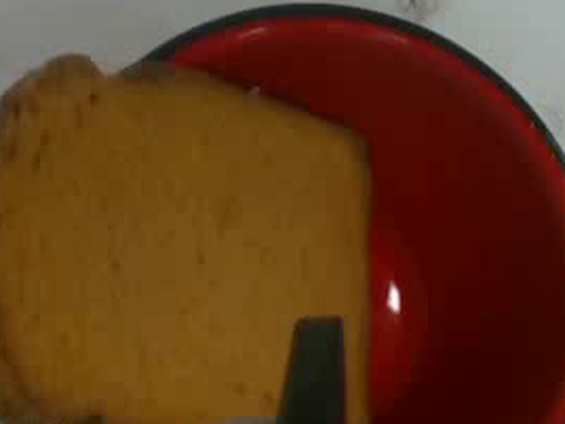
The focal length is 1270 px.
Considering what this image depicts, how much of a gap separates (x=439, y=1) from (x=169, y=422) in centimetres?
17.8

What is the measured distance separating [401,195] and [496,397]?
67 mm

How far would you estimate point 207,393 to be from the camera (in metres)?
0.311

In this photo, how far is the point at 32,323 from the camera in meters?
0.289

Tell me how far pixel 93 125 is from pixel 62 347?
0.170 feet

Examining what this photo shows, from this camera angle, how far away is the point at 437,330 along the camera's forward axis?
384mm

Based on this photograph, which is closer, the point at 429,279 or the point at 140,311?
the point at 140,311

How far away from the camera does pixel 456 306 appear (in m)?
0.379

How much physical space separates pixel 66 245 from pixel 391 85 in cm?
10.6

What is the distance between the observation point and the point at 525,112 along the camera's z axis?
34.5 centimetres

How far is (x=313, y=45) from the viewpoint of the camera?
345 mm

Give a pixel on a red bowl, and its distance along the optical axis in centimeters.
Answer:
[475,260], 37.1 centimeters

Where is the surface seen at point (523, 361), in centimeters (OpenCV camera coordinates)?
(6.6, 4.1, 35.1)

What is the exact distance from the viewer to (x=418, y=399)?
0.380m

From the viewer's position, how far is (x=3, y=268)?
0.941ft

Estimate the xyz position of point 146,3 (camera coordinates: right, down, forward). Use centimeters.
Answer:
(-4.2, -6.5, 39.8)

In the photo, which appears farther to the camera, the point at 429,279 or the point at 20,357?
the point at 429,279

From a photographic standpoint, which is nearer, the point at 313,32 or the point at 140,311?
the point at 140,311
